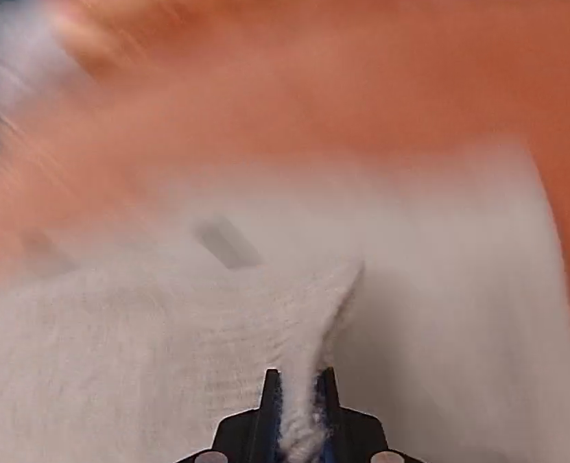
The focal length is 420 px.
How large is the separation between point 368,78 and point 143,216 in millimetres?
235

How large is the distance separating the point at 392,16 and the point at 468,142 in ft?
1.074

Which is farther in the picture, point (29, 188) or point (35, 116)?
point (35, 116)

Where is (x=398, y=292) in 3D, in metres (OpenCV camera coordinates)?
(0.046, 0.024, 0.164)

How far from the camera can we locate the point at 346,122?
323mm

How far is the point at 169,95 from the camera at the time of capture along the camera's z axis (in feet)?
1.778

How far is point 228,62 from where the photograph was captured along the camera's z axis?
55.5 centimetres

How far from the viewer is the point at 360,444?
0.275 ft

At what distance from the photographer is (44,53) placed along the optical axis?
2.242 ft

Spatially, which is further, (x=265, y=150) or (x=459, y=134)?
(x=265, y=150)

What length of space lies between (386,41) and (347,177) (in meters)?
0.253

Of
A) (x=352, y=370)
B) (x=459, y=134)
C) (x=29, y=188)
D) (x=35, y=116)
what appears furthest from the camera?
(x=35, y=116)

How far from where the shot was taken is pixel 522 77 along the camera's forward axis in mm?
296

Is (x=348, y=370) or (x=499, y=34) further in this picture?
(x=499, y=34)

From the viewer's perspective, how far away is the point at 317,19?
0.576 m

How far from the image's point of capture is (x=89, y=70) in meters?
0.700

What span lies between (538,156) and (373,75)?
0.623 feet

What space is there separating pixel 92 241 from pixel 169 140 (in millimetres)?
142

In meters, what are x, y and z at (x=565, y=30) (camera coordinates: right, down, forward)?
(0.298, -0.228, 0.344)

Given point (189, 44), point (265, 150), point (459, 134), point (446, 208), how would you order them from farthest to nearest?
point (189, 44) → point (265, 150) → point (459, 134) → point (446, 208)

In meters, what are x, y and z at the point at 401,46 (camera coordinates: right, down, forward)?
(0.120, -0.198, 0.403)

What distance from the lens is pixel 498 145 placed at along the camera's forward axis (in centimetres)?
24.5

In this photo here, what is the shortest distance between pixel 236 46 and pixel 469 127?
44.8cm
